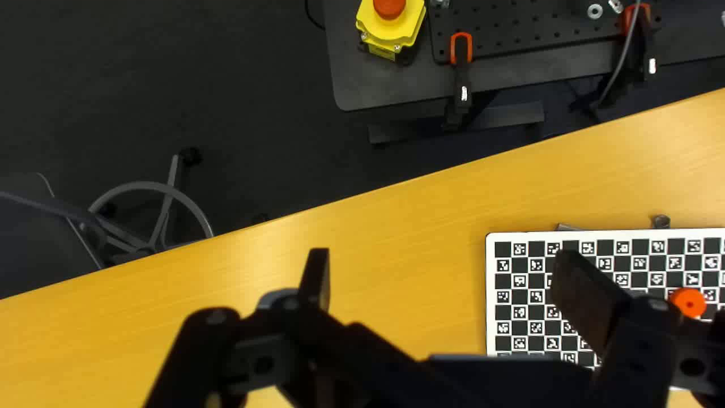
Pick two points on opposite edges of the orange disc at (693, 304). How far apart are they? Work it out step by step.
True size ≈ 4.0 cm
Opposite edges: (678, 289), (702, 314)
Size in the image = sqrt((702 - 678)^2 + (314 - 289)^2) = 35 px
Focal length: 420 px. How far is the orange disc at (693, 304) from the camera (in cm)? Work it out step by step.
Distance = focal length * true size / size in the image = 420 * 4.0 / 35 = 48.0 cm
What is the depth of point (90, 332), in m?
0.601
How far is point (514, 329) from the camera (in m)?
0.518
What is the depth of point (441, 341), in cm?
54.0
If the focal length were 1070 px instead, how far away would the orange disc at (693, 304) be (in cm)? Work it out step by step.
Distance = focal length * true size / size in the image = 1070 * 4.0 / 35 = 122.3 cm
